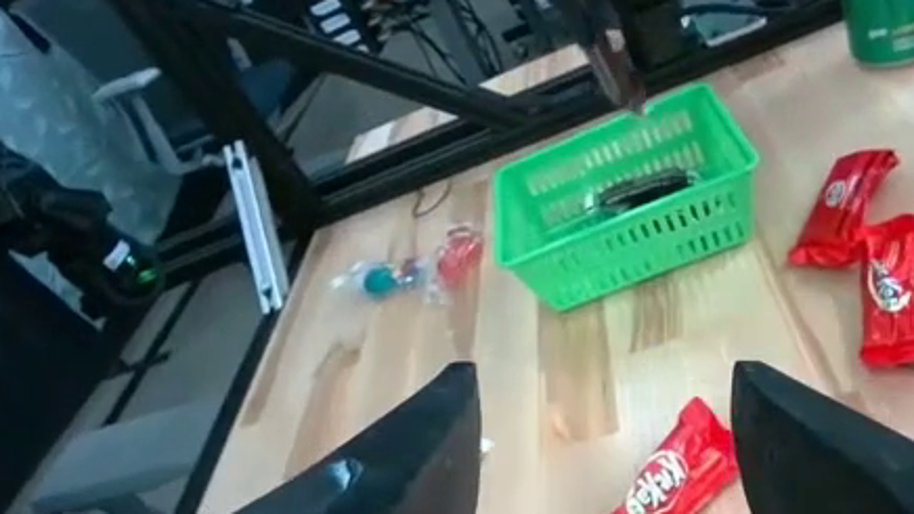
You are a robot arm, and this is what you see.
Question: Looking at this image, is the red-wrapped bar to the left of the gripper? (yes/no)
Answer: No.

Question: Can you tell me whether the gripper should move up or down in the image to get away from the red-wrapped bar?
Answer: Up.

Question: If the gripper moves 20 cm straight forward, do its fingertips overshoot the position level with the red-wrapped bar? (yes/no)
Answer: Yes.

